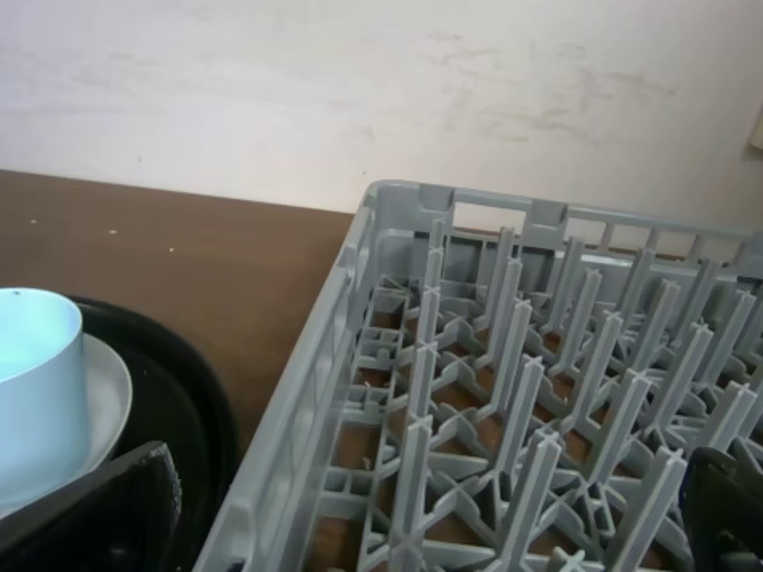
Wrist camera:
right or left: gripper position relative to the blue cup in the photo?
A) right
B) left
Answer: A) right
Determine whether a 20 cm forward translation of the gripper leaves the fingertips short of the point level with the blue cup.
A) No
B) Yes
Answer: A) No
